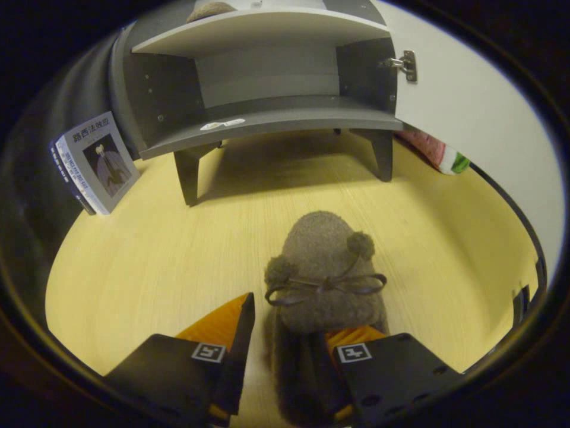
> Checking: how far is the spot at pixel (206, 251) from my camera right now, in mm?
227 millimeters
> Checking: how far is the spot at pixel (398, 246) from my camera right now, in mm?
211 millimeters
> Checking: how far is the spot at pixel (316, 97) from my camera right now, in mm?
356 millimeters
> Checking: how far is the spot at pixel (394, 285) from my camera right now, in mm?
175 millimeters
